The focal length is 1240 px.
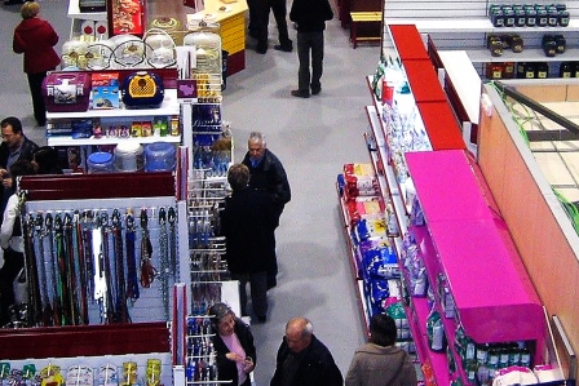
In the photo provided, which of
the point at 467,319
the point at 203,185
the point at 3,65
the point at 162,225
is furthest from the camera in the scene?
the point at 3,65

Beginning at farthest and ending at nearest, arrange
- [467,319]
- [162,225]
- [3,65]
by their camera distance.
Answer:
1. [3,65]
2. [162,225]
3. [467,319]

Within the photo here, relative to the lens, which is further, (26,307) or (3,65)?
(3,65)

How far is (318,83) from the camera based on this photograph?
12.8 metres

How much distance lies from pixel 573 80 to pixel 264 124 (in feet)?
17.7

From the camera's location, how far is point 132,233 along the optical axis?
7434 millimetres

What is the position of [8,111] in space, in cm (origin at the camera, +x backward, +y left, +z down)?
(-1231, 276, -80)

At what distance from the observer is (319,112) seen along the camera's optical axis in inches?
488

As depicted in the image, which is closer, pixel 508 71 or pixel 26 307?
pixel 26 307

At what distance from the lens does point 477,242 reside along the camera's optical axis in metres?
6.65

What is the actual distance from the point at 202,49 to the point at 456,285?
5.49m

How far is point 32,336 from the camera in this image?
5.99m

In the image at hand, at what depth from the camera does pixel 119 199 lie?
291 inches

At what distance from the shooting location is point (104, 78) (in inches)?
361

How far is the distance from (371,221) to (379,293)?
1037 millimetres

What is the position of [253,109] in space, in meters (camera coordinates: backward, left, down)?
(-12.48, 0.36, -0.85)

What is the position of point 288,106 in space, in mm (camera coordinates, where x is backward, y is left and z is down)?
(-12534, 6, -878)

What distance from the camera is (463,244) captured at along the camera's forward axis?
663 cm

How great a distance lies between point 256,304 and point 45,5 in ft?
24.0

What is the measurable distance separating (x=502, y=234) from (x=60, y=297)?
8.79 feet

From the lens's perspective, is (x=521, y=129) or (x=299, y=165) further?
(x=299, y=165)

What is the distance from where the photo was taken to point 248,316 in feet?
29.4

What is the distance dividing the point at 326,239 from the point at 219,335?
3.14 m
